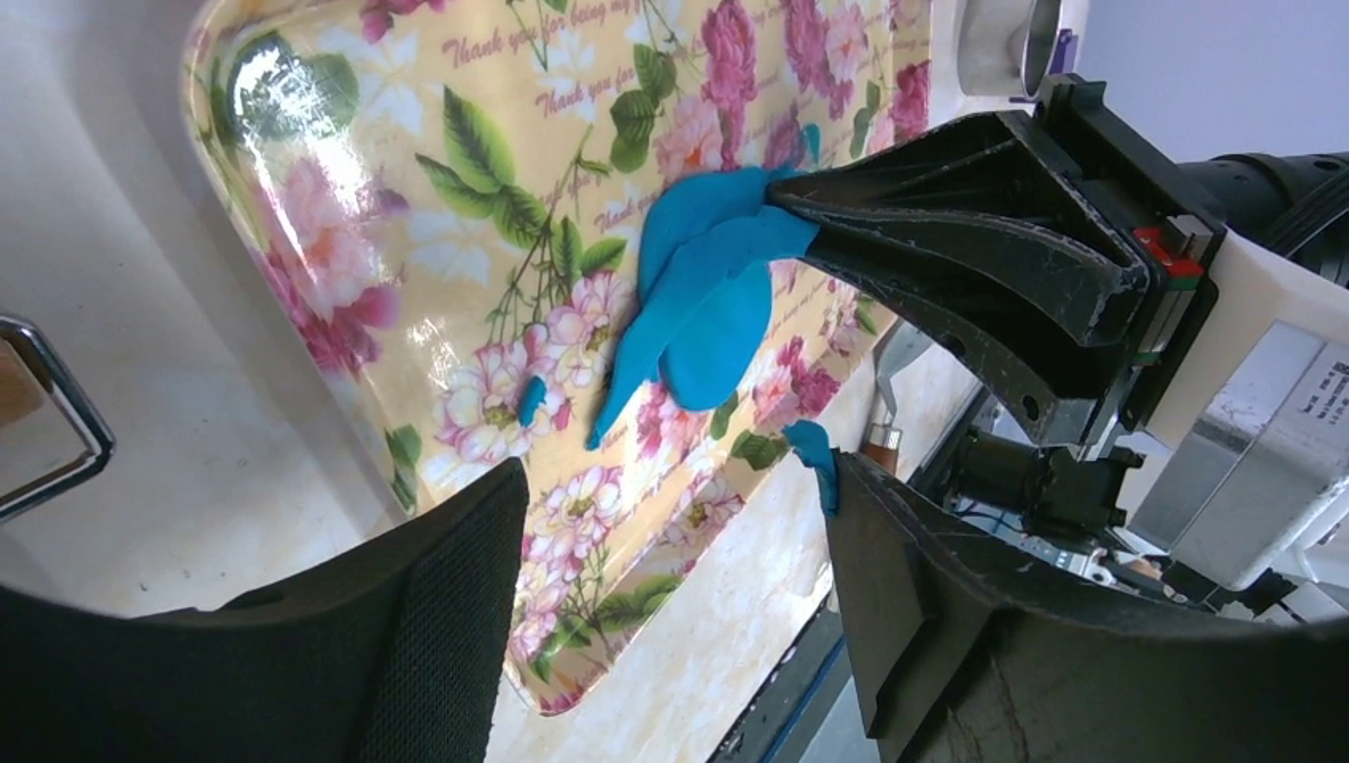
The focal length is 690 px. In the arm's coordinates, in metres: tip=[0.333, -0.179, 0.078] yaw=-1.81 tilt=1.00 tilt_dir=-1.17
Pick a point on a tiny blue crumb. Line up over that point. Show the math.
Tiny blue crumb: pixel (536, 388)
Going straight down, the gripper lands at: (510, 406)
Offset right in the picture ≈ 0.007 m
Offset up in the picture ≈ 0.004 m
Picture right, in the arm's axes = (cos(yaw), sin(yaw)) = (cos(-1.81), sin(-1.81)) = (-0.237, -0.972)
Picture up, in the arm's axes = (-sin(yaw), cos(yaw)) = (0.972, -0.237)
Move = offset right * picture right + offset up * picture up = 0.007 * (-0.237, -0.972) + 0.004 * (0.972, -0.237) = (0.002, -0.008) m
Target = tip + move = (0.333, -0.179) + (0.002, -0.008) = (0.335, -0.187) m
Distance to move = sqrt(0.002^2 + (-0.008)^2) = 0.008 m
Lined up already (within 0.02 m)? 0.008 < 0.02, so yes
